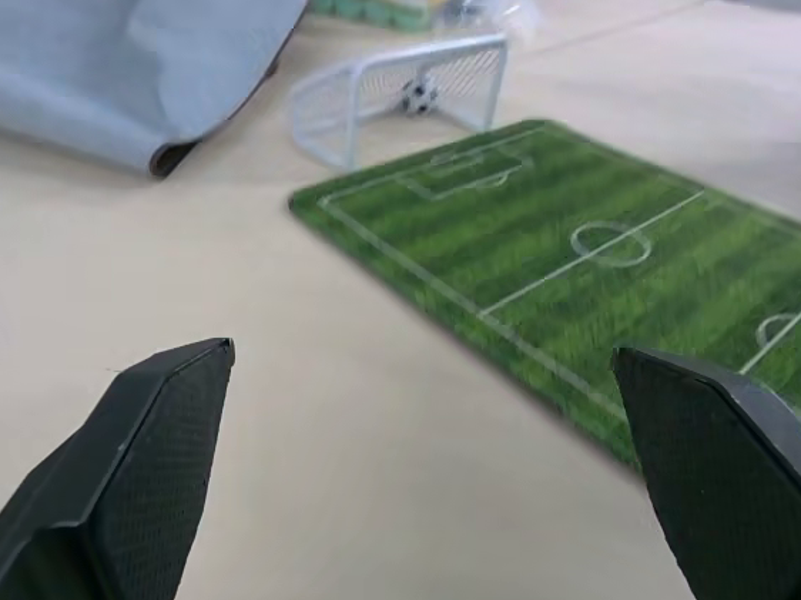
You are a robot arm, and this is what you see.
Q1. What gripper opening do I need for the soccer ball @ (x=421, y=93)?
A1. Approximately 0.9in.

